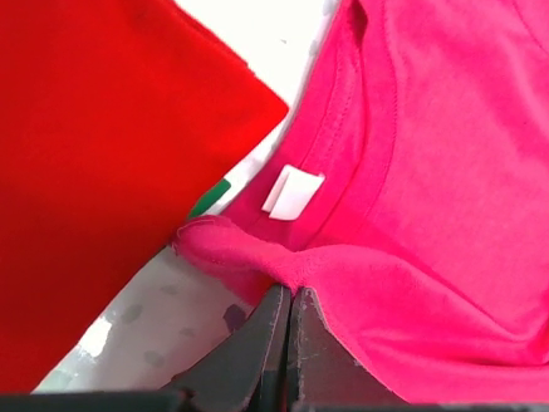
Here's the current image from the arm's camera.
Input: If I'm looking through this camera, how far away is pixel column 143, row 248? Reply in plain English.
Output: Roughly 19cm from the viewpoint.
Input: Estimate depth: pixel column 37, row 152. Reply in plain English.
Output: Depth: 18cm.
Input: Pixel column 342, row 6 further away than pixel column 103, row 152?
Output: yes
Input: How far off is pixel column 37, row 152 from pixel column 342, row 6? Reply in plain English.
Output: About 16cm, straight-line.
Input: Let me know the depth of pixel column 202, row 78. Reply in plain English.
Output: I'd estimate 20cm.
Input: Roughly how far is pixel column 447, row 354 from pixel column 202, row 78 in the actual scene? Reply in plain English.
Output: roughly 24cm
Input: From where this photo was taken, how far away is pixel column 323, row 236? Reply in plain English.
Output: I'd say 27cm.
